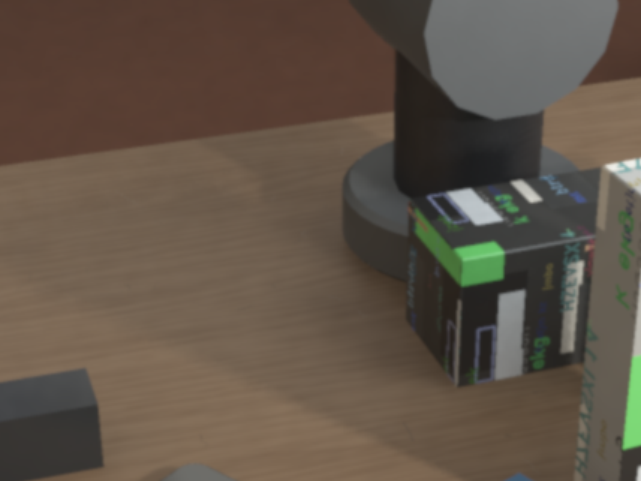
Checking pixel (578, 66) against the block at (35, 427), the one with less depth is the block at (35, 427).
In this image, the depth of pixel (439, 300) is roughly 77.0 centimeters.
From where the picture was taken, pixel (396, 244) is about 84.7 centimeters away.
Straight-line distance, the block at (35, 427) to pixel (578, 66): 33.2 centimeters.
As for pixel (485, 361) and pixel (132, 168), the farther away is pixel (132, 168).
